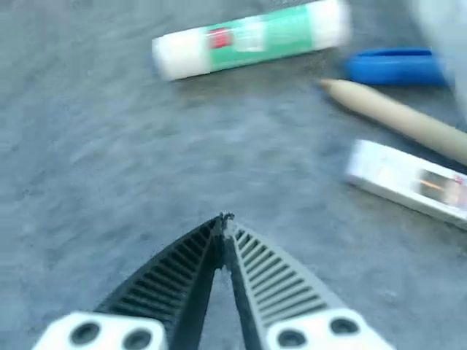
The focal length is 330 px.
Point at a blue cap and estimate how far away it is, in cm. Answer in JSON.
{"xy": [394, 67], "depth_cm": 14.8}
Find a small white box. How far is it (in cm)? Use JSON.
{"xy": [408, 183], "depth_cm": 13.6}
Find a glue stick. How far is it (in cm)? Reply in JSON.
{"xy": [252, 35], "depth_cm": 15.2}
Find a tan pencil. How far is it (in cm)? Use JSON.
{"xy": [408, 120], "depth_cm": 14.3}
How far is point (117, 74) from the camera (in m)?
0.167
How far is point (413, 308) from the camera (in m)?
0.132
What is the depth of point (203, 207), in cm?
14.9
